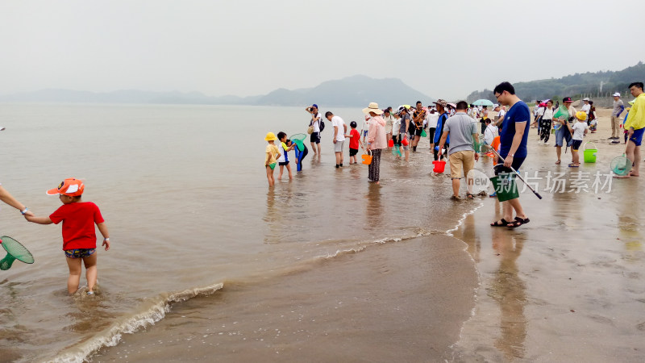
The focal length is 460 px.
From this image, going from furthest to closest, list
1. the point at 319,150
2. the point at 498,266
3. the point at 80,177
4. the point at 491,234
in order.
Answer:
the point at 319,150 > the point at 80,177 > the point at 491,234 > the point at 498,266

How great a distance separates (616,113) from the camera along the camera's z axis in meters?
15.5

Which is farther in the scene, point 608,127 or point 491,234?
point 608,127

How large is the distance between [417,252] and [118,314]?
3.57 meters

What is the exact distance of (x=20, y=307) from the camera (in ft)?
15.3

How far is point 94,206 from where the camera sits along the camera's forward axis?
16.2 ft

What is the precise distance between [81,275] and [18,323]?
4.05 feet

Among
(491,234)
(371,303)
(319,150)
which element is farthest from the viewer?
(319,150)

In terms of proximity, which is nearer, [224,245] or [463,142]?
[224,245]

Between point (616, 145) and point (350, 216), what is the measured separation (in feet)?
46.8

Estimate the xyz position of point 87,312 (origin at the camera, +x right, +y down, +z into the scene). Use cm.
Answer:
(-231, 129, 452)

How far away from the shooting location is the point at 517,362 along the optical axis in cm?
328

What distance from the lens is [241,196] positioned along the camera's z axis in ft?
34.7

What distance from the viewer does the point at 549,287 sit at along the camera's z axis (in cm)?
461

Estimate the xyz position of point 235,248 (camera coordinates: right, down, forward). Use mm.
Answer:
(-1239, 942, 6531)

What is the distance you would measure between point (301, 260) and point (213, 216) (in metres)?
3.18

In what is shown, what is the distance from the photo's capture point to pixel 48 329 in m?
4.18

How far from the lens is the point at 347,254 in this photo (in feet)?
19.8

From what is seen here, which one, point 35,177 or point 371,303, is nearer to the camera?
point 371,303

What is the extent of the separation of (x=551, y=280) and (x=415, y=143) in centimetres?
1556

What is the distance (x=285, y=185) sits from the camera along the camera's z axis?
11945 mm

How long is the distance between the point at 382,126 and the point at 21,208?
833 centimetres

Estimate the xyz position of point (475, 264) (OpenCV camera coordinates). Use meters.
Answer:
(1.79, 0.97, 5.39)
